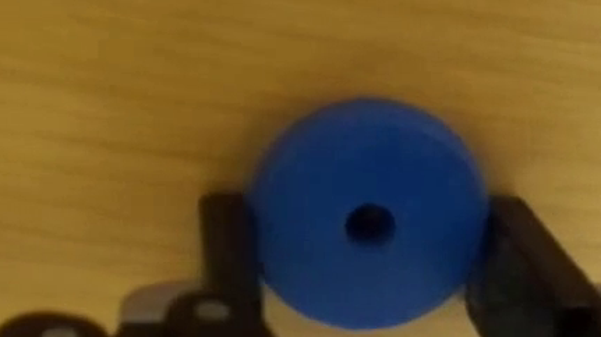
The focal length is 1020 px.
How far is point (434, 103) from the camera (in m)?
0.158
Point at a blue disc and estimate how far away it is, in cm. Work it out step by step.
Position in the image: (371, 202)
Endpoints: (259, 233), (485, 192)
Span in pixels = sqrt((485 - 259)**2 + (233 - 192)**2) = 230 px
Actual span ~ 3.5 cm
Depth = focal length * actual span / span in pixels = 1020 * 3.5 / 230 = 15.5 cm
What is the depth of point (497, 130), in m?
0.160
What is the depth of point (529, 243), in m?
0.147
